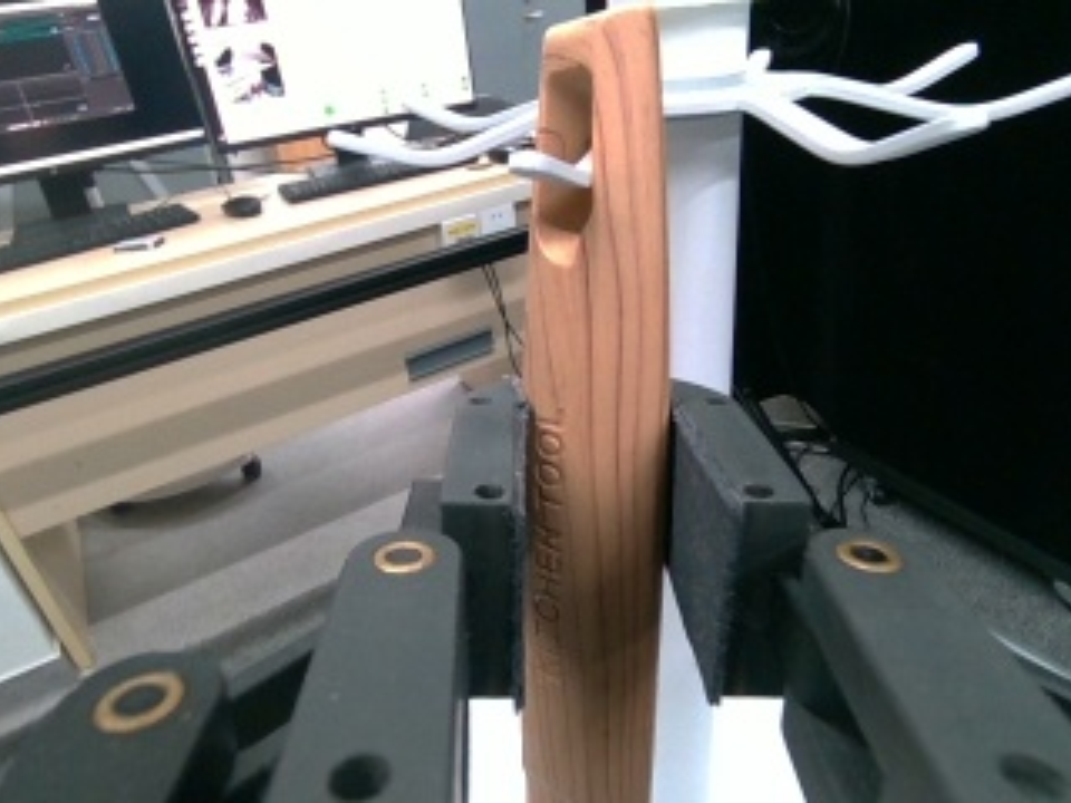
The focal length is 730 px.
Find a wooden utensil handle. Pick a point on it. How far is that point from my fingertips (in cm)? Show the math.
Where the fingertips would meet: pixel (578, 449), depth ≈ 11.4 cm
Wooden utensil handle: pixel (600, 416), depth ≈ 9.0 cm
Forward = object depth − fingertip depth = 9.0 − 11.4 = -2.4 cm
Right of the fingertips ≈ 0.1 cm
Down from the fingertips ≈ -0.6 cm
Straight-line distance = √(forward² + right² + down²) = √((-2.4)² + 0.1² + (-0.6)²) = 2.5 cm
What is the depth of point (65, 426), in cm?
123.7
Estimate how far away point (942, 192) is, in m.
1.079
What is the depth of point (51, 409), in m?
1.218
